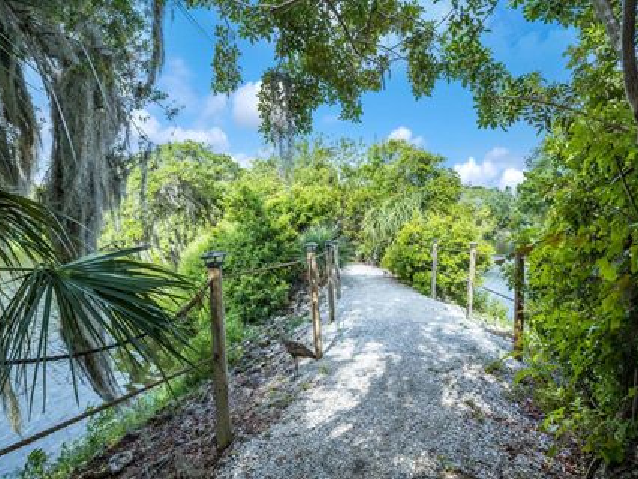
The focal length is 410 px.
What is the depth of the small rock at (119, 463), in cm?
276.6
